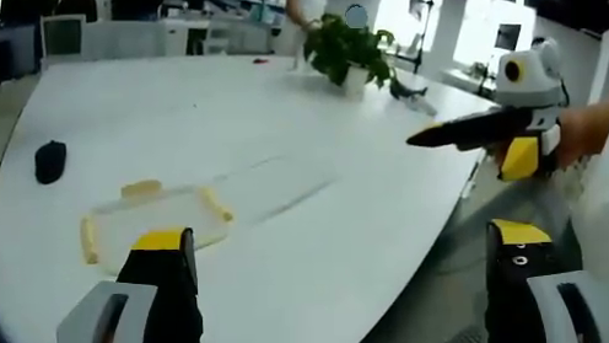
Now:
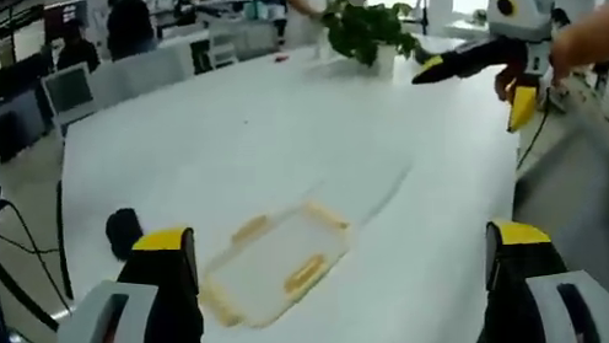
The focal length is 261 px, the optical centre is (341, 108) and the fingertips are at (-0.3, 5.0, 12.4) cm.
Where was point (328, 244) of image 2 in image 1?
[206, 227]
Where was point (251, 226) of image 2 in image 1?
[141, 186]
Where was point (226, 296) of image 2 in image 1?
[97, 237]
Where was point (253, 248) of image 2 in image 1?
[140, 209]
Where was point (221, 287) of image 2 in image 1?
[96, 229]
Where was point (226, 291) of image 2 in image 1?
[98, 234]
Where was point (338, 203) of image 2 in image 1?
[233, 196]
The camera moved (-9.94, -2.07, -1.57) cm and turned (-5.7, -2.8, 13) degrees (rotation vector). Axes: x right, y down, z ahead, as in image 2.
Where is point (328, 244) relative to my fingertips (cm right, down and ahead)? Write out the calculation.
Match in image 1: (206, 227)
Lens distortion: too large to triangulate
Depth ≈ 29.4 cm
Right of the camera ≈ -1.7 cm
Down from the camera ≈ 16.9 cm
Offset = (right, down, depth) − fingertips = (-1.7, 16.9, 29.4) − (-0.3, 5.0, 12.4) = (-1.4, 11.9, 17.0) cm
Between the fingers? no
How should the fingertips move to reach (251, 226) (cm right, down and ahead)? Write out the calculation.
Match in image 1: (141, 186)
Lens distortion: too large to triangulate
Depth ≈ 28.4 cm
Right of the camera ≈ -11.2 cm
Down from the camera ≈ 14.6 cm
Offset = (right, down, depth) − fingertips = (-11.2, 14.6, 28.4) − (-0.3, 5.0, 12.4) = (-10.9, 9.6, 16.0) cm
Between the fingers? no
